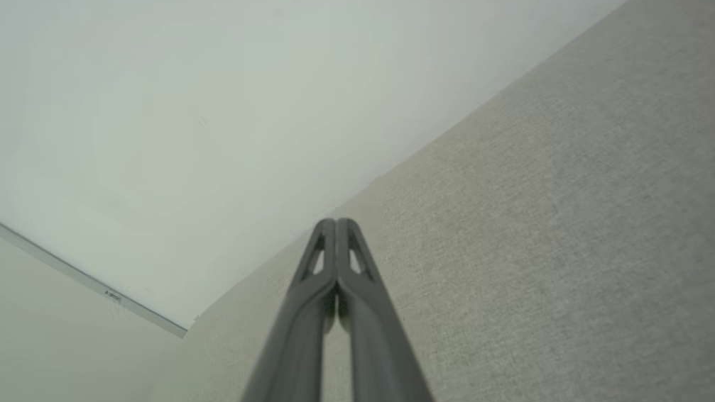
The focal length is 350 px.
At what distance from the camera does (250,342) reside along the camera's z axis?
44.6 centimetres

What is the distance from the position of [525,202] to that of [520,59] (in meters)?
0.394

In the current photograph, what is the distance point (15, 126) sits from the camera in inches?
27.95

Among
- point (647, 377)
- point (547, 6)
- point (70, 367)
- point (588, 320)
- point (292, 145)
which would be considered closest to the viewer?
point (647, 377)

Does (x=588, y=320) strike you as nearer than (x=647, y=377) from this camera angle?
No

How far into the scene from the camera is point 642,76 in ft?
0.893

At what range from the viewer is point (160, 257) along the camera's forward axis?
89.9cm

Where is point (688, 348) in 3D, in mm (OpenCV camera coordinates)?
(148, 66, 156)

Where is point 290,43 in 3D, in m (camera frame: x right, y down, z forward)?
(-0.112, -0.262, 0.575)

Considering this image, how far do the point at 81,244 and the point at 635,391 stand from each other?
1.168 meters

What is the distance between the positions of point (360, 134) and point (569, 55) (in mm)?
360

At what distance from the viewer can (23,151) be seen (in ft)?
2.441

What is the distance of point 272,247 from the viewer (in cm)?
84.1

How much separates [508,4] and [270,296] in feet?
1.816

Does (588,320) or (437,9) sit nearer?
(588,320)

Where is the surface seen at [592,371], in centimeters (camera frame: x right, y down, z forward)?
(11.7, 8.5, 17.5)

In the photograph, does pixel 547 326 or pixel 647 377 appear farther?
pixel 547 326

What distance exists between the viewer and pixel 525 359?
7.84 inches

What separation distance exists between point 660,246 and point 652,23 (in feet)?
0.764

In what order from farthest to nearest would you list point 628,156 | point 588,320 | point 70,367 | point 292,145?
point 70,367, point 292,145, point 628,156, point 588,320

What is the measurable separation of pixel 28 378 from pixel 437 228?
108.6cm

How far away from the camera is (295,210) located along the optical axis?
77.2cm

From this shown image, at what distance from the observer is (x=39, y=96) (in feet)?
2.181
